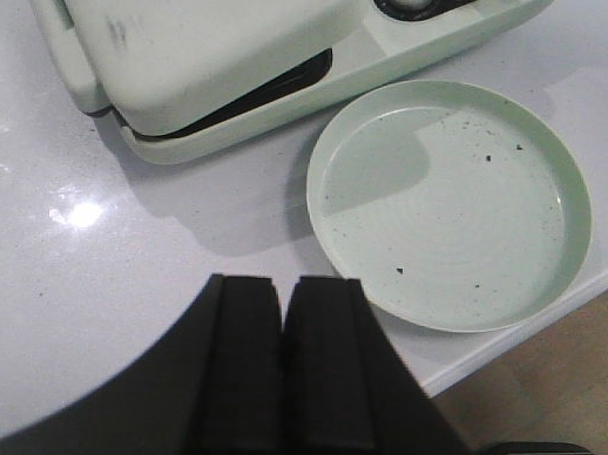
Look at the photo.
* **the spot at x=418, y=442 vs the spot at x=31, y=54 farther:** The spot at x=31, y=54
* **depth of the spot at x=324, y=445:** 7.3cm
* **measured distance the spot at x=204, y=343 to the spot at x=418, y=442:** 3.4cm
